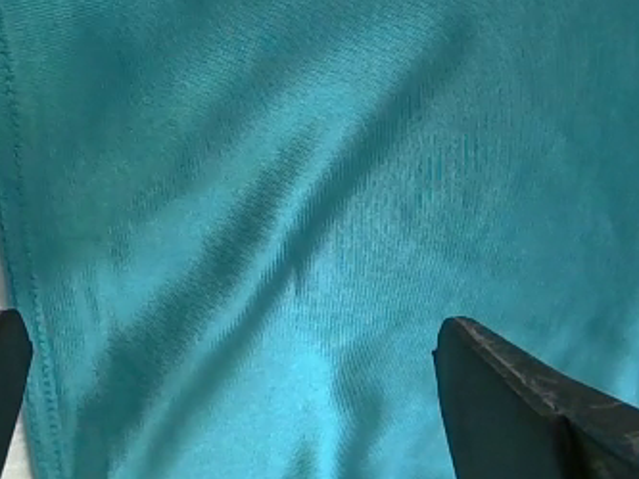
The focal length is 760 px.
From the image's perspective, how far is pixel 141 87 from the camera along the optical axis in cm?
16.8

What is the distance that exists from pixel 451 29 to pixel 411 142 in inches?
1.25

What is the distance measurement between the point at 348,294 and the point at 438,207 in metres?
0.037

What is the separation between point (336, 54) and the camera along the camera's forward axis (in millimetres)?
191

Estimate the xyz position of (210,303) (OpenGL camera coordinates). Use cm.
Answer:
(-2.9, -1.7, -19.9)

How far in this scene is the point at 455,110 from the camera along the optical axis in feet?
0.710

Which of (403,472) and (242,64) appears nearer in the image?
(242,64)

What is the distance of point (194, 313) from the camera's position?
0.197 metres

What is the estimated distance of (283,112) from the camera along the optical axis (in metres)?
0.189

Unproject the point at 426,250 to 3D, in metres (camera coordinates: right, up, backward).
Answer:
(0.032, -0.003, -0.231)

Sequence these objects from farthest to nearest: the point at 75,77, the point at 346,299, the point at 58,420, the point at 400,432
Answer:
the point at 400,432 → the point at 346,299 → the point at 58,420 → the point at 75,77

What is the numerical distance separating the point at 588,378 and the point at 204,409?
0.162 metres

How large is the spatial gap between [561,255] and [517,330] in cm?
3.0

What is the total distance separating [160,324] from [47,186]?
48 millimetres

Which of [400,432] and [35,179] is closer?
[35,179]

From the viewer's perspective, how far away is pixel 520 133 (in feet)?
0.761

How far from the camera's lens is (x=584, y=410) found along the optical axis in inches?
3.78

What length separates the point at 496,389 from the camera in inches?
4.53

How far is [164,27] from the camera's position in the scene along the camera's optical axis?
0.166 metres

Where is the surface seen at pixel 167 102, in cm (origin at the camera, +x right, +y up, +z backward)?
(-3.5, 3.2, -17.3)

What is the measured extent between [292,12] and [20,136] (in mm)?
70

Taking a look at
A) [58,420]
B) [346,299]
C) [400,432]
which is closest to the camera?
[58,420]

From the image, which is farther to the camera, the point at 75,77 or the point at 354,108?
the point at 354,108
